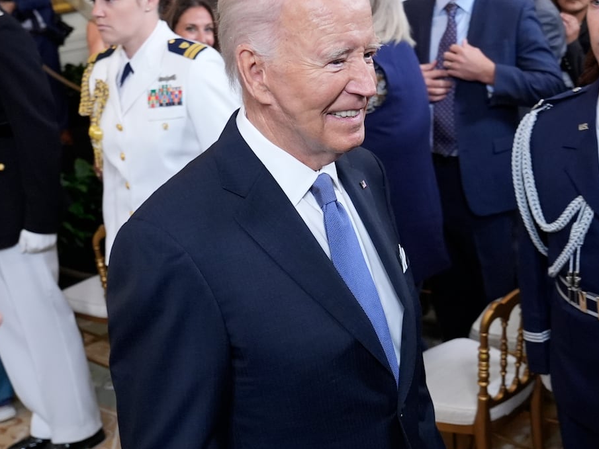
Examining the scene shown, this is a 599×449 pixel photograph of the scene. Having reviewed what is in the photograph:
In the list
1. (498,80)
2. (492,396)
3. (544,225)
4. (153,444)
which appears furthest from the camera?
(498,80)

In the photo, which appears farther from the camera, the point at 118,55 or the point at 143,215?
the point at 118,55

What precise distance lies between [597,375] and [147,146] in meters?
1.46

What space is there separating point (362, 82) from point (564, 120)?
750 mm

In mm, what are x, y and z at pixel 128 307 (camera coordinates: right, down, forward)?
(-230, 113, 1224)

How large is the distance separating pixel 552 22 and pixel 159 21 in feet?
5.83

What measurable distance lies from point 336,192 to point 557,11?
111 inches

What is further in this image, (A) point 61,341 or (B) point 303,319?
(A) point 61,341

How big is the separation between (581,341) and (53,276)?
2180 mm

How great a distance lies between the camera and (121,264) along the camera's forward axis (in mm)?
1244

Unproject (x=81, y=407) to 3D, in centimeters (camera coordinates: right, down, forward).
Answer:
(-83, 70, 346)

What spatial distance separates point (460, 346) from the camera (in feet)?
9.14

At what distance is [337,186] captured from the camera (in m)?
1.46

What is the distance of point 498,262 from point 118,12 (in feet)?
5.23

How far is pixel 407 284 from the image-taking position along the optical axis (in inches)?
57.9

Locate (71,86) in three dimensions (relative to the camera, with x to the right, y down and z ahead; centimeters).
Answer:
(-152, -92, 613)

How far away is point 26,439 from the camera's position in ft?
11.7

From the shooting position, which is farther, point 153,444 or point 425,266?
point 425,266

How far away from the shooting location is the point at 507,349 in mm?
2667

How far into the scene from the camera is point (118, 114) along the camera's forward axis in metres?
2.73

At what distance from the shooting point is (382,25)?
2.85m

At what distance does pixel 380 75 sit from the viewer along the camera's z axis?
9.25 ft

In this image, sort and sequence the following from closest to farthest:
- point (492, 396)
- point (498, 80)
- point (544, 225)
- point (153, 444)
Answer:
point (153, 444) < point (544, 225) < point (492, 396) < point (498, 80)
